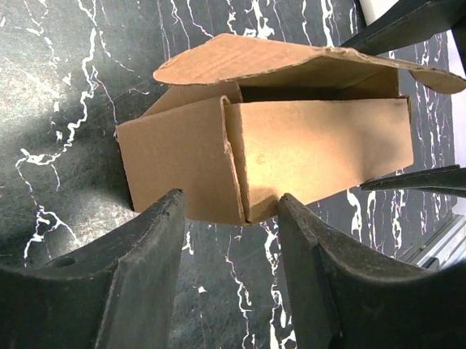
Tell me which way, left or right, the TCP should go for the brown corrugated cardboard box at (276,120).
right
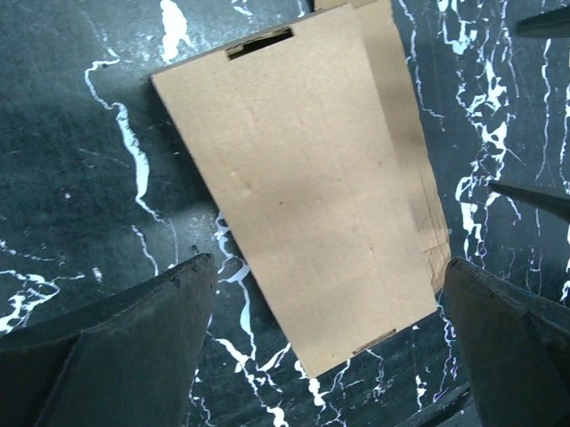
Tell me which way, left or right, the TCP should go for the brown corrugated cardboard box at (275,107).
left
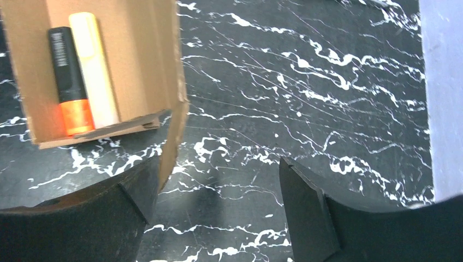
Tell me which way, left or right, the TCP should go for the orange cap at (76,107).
left
